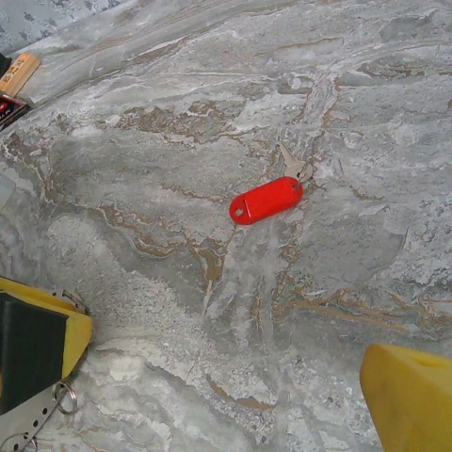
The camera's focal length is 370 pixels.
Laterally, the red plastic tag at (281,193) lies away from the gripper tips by 6.6 cm to the right.
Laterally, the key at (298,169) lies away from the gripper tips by 7.9 cm to the right.
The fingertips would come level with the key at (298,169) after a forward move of 16.5 cm.
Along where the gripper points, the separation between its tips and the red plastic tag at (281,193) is 15.0 cm.
